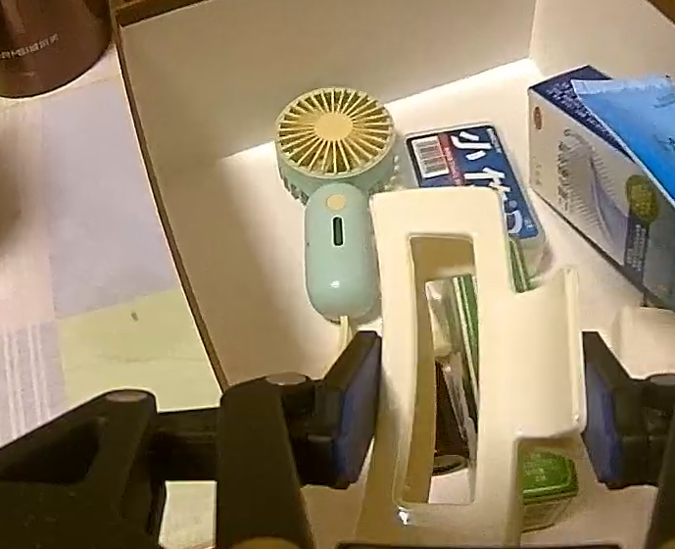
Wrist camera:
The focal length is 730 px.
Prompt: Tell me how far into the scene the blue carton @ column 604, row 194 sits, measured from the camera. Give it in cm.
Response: 31.6 centimetres or so.

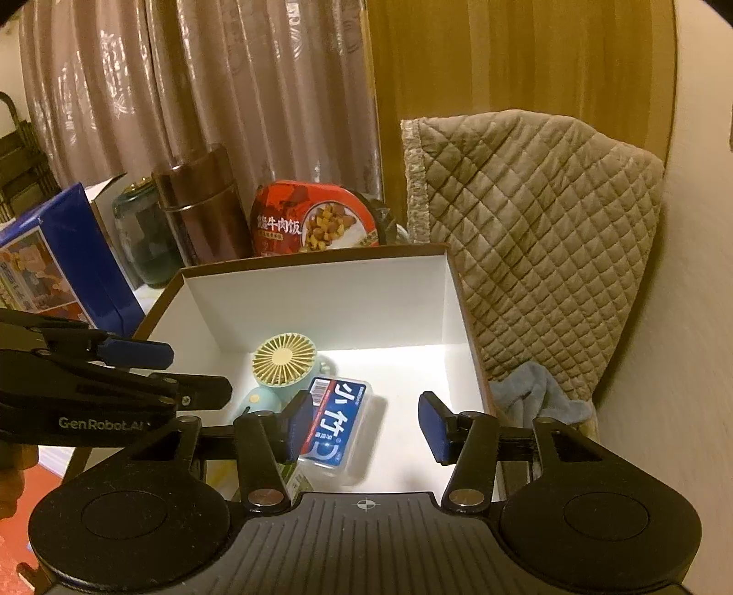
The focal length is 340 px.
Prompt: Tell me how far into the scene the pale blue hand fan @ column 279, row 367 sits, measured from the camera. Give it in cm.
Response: 29.6 centimetres or so.

